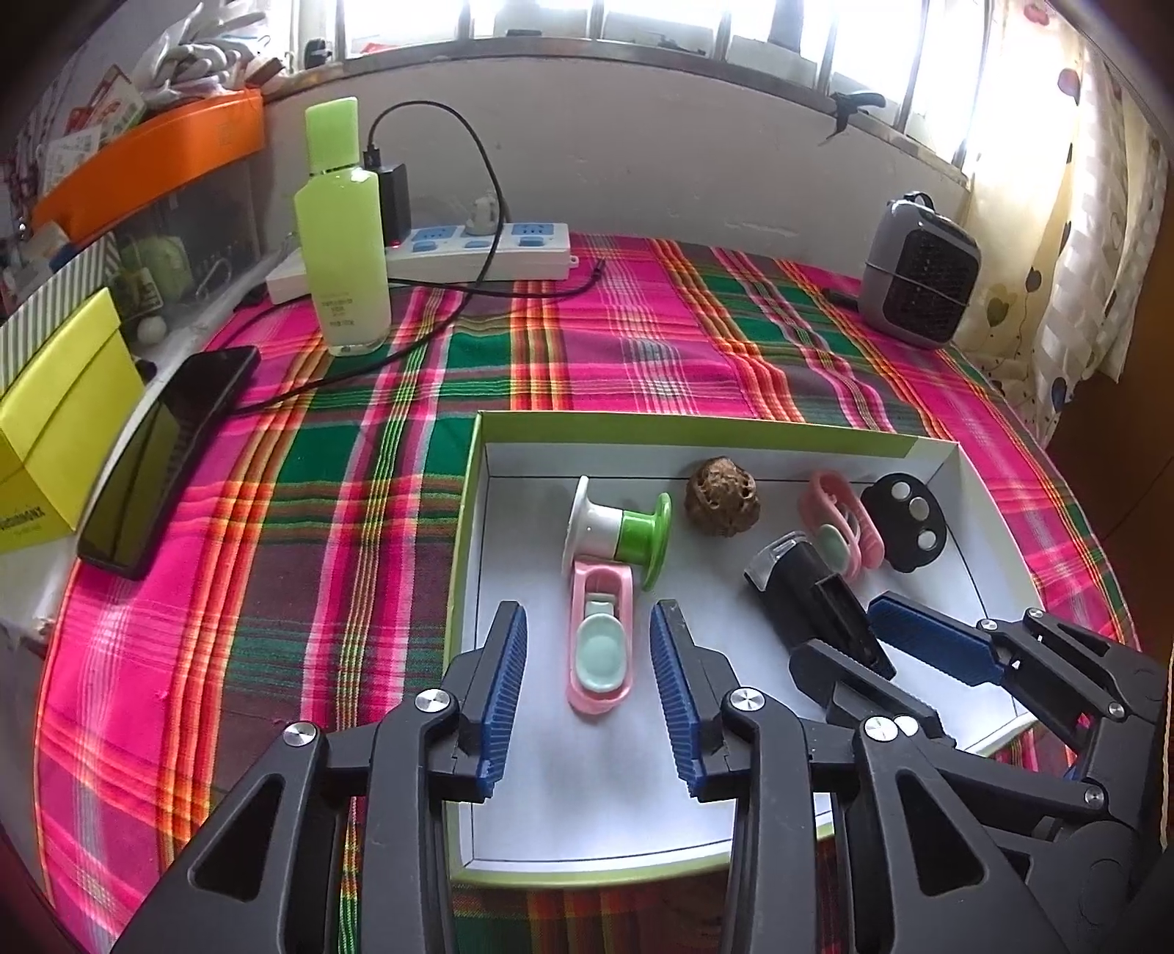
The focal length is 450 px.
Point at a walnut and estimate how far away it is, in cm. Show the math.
Position in the image: (719, 494)
Opposite edges: (692, 476), (753, 524)
Apparent size = sqrt((753 - 692)**2 + (524 - 476)**2) = 78 px
Actual size ~ 2.9 cm
Distance = focal length * actual size / apparent size = 450 * 2.9 / 78 = 16.7 cm
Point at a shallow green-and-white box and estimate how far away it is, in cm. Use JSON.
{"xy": [588, 803], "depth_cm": 11.1}
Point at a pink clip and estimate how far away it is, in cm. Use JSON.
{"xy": [829, 498], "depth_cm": 17.1}
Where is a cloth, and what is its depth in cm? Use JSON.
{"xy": [295, 591], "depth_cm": 14.5}
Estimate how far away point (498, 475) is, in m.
0.180
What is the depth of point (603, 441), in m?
0.171
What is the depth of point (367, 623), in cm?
14.2
